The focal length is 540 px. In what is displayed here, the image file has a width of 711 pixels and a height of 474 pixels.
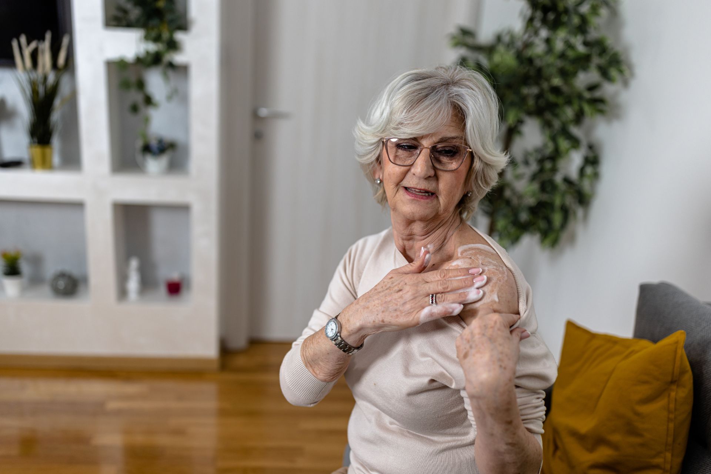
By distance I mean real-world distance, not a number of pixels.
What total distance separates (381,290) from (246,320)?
2008mm

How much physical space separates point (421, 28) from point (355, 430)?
84.5 inches

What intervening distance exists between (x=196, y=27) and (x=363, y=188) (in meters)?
1.11

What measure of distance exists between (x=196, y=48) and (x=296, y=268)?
1.22 meters

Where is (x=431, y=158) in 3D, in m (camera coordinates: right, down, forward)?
(0.15, -0.15, 1.04)

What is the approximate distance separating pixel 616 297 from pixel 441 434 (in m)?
1.07

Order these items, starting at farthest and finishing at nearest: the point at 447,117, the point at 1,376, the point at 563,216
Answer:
the point at 1,376 > the point at 563,216 > the point at 447,117

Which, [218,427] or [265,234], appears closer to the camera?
[218,427]

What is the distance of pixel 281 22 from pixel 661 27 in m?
1.66

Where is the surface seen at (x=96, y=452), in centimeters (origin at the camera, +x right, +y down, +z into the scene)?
(-95, 79, 198)

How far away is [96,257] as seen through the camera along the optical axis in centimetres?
246

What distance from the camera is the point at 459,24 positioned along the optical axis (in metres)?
2.70

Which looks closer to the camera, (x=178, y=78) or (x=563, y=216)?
(x=563, y=216)

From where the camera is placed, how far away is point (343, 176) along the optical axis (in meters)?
2.82

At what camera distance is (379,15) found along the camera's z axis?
2656mm

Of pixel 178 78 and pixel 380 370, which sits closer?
pixel 380 370

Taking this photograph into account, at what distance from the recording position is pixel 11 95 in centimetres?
250

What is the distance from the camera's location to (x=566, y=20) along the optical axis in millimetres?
1911

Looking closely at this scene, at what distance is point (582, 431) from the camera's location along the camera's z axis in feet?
3.76

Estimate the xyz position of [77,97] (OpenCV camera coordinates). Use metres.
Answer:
(-1.19, -0.60, 2.32)

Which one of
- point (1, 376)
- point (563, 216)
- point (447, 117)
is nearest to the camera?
point (447, 117)

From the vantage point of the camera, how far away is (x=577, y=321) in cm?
212

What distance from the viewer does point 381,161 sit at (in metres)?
1.13
